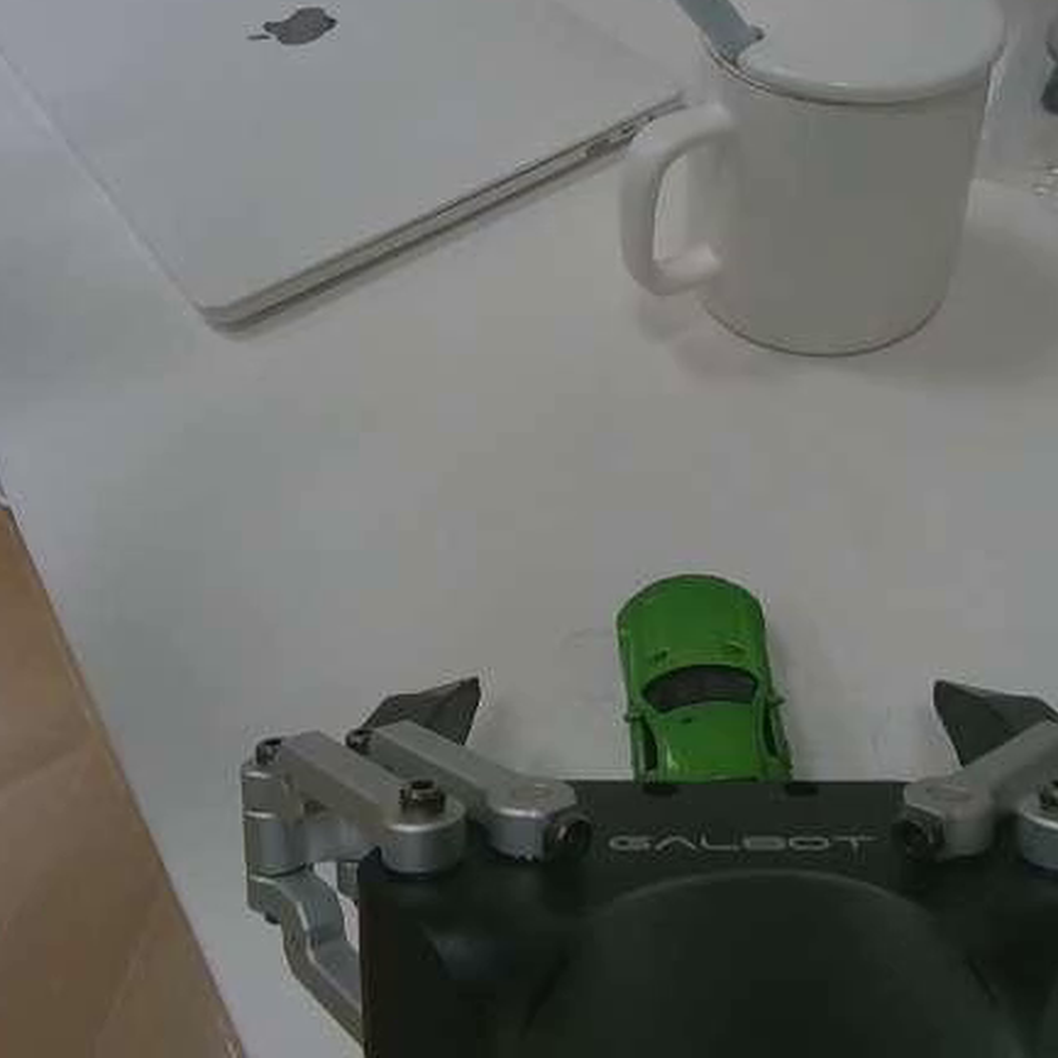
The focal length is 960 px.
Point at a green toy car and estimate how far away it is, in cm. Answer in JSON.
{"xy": [702, 678], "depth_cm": 22.8}
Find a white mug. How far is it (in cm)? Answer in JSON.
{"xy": [824, 157], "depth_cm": 26.3}
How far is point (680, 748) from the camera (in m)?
0.211
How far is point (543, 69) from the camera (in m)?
0.410
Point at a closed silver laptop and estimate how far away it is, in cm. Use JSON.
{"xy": [309, 84], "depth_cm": 40.6}
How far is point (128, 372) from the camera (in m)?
0.319
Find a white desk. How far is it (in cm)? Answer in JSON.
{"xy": [357, 499], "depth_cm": 28.6}
